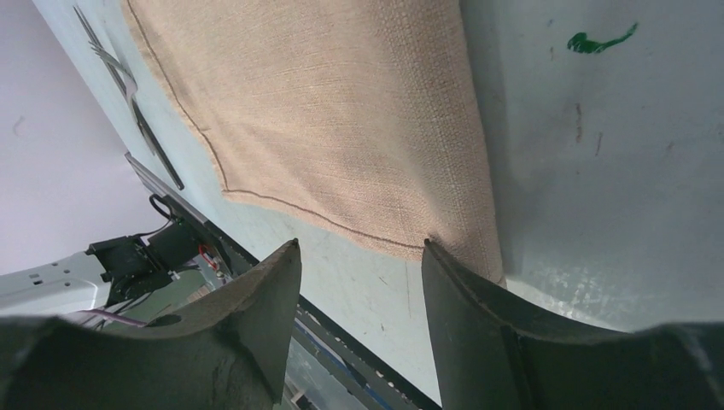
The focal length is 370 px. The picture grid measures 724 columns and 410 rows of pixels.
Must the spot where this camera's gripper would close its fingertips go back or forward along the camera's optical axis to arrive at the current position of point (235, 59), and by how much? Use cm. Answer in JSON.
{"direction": "forward", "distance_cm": 3.3}

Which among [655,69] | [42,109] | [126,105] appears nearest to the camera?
[655,69]

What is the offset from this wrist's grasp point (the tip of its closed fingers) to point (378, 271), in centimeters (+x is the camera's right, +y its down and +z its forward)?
(0.9, 2.0, 5.9)

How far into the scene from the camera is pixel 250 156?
23.5cm

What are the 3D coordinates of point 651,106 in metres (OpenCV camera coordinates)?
(0.059, -0.020, 0.075)

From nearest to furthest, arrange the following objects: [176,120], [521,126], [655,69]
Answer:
1. [655,69]
2. [521,126]
3. [176,120]

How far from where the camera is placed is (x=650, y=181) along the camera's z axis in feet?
0.270

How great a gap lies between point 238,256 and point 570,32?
1.500 feet

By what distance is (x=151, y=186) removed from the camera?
70.3cm

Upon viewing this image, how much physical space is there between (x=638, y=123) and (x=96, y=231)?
36.37 inches

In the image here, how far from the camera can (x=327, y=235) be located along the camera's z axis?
232 mm

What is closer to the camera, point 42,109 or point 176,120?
point 176,120

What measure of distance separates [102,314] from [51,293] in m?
0.078

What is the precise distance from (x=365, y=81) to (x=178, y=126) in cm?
28.6

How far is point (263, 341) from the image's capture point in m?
0.093

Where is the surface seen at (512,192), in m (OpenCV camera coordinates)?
(0.045, -0.004, 0.111)

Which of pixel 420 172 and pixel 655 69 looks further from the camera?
pixel 420 172

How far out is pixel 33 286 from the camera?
412mm

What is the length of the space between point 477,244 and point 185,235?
52.7cm

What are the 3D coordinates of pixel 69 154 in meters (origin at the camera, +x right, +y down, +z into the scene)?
(-0.552, -0.095, 0.680)

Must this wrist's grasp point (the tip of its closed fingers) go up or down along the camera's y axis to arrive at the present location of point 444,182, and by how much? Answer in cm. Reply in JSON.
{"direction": "up", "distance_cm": 2.4}

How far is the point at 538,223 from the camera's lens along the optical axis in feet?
0.363

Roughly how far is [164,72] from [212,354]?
263mm

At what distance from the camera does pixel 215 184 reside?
1.179 ft

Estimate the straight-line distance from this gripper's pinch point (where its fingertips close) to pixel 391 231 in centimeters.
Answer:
2.0

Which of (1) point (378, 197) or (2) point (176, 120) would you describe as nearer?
(1) point (378, 197)

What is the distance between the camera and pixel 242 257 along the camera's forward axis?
458mm
